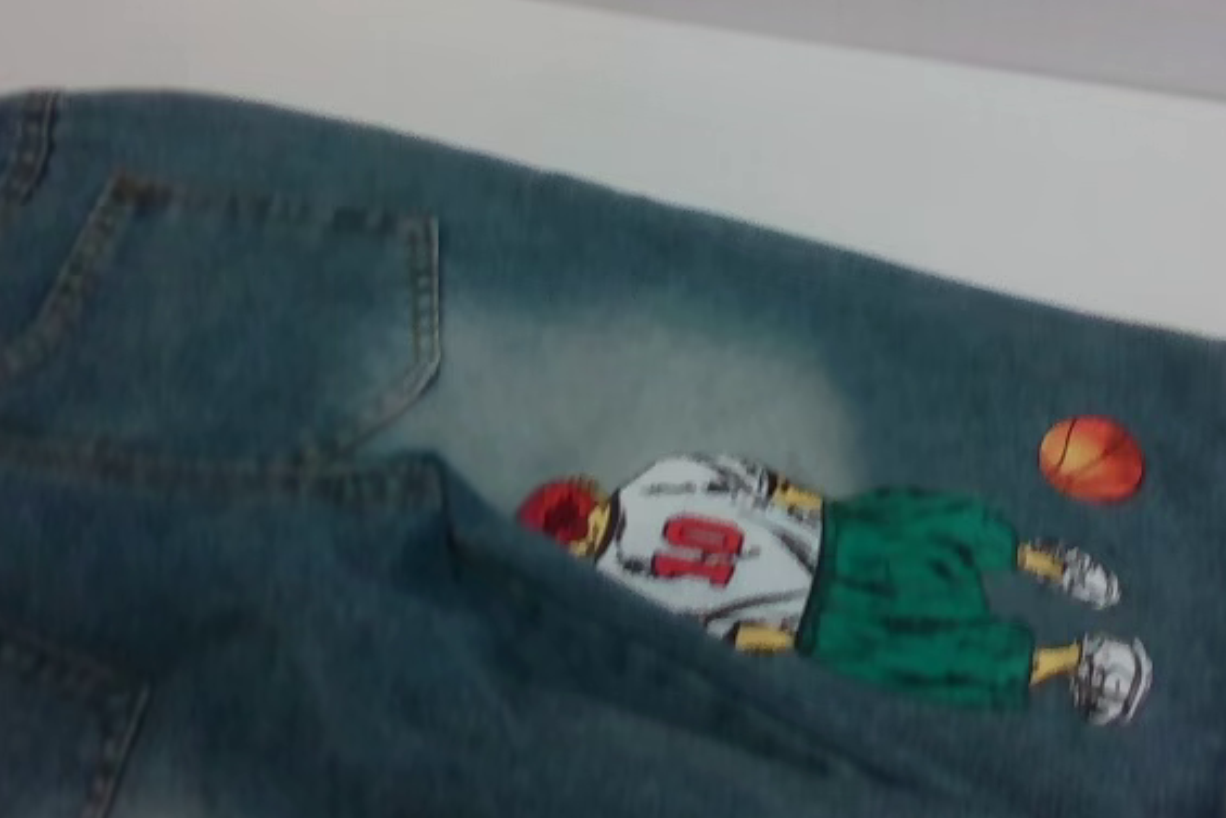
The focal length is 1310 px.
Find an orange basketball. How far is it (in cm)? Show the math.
Pixel: (1088, 454)
Endpoints: (1040, 458), (1142, 458)
Apparent size = 1142 − 1040 = 102 px
Physical size ≈ 2.6 cm
Distance = focal length × physical size / apparent size = 1310 × 2.6 / 102 = 33.4 cm
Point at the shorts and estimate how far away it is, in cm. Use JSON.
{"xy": [317, 649], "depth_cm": 30.5}
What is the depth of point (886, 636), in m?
0.324
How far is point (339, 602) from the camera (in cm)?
30.8
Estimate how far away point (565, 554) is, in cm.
32.5
